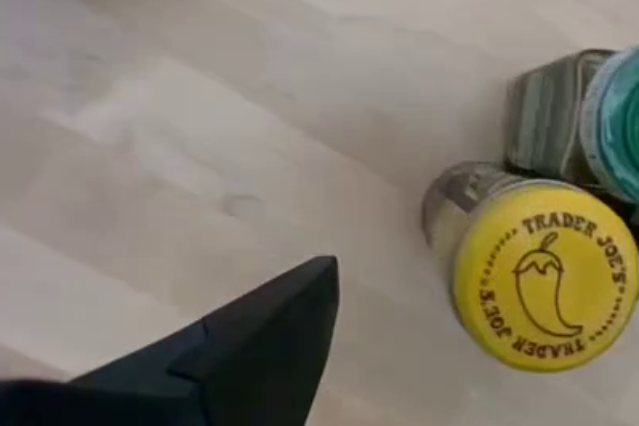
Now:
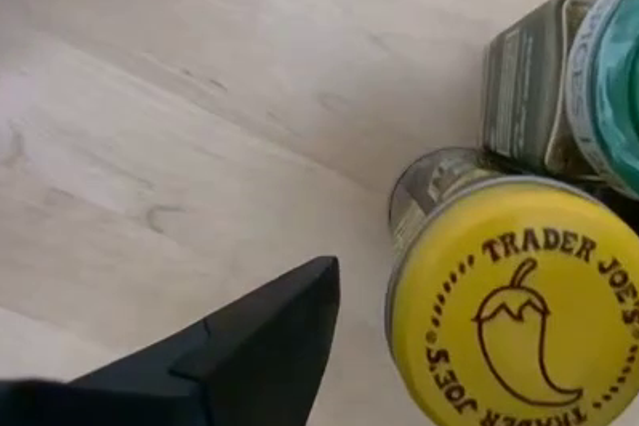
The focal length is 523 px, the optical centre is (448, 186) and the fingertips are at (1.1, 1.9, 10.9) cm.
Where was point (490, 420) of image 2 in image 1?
[519, 344]
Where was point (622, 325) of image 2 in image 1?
[612, 283]
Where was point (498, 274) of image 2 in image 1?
[532, 241]
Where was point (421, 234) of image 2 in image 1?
[477, 212]
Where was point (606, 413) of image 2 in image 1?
[598, 345]
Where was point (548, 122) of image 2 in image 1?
[564, 143]
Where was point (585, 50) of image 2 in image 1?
[595, 97]
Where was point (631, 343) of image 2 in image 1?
[617, 296]
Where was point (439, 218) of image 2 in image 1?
[490, 201]
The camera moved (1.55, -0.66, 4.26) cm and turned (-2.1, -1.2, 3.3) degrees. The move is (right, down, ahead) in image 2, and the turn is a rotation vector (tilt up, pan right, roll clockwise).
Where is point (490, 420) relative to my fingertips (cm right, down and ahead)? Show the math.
Same point in image 1: (519, 344)
Lens distortion: small
Without the rotation = (519, 344) rotated by (2.1, 1.2, -3.3) degrees = (538, 319)
Parallax in y = 319 - 420 = -101 px
Pixels from centre = 319 - 186 = 133 px
Depth = (focal length * move down - pixels from centre * move ahead) / parallax = (523 * (-0.66) - 133 * 4.26) / (-101) = (-345.18 - 566.58) / (-101) = -911.76 / (-101) = 9.0 cm
Right of the camera = (x - centre x) * depth / focal length = (490 - 448) * 9.0 / 523 = 0.7 cm
Down from the camera = (y - centre y) * depth / focal length = (420 - 186) * 9.0 / 523 = 4.0 cm
Offset = (right, down, depth) - fingertips = (0.7, 4.0, 9.0) - (1.1, 1.9, 10.9) = (-0.4, 2.1, -1.9) cm
Would closing now pinch that exact spot? maybe
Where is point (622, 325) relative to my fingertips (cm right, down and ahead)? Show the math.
Same point in image 1: (612, 283)
Lens distortion: small
Without the rotation = (612, 283) rotated by (2.1, 1.2, -3.3) degrees = (628, 254)
Parallax in y = 254 - 325 = -71 px
Pixels from centre = 254 - 186 = 68 px
Depth = (focal length * move down - pixels from centre * move ahead) / parallax = (523 * (-0.66) - 68 * 4.26) / (-71) = (-345.18 - 289.68) / (-71) = -634.86 / (-71) = 8.9 cm
Right of the camera = (x - centre x) * depth / focal length = (622 - 448) * 8.9 / 523 = 3.0 cm
Down from the camera = (y - centre y) * depth / focal length = (325 - 186) * 8.9 / 523 = 2.4 cm
Offset = (right, down, depth) - fingertips = (3.0, 2.4, 8.9) - (1.1, 1.9, 10.9) = (1.9, 0.5, -2.0) cm
Would closing now pinch that exact spot? yes
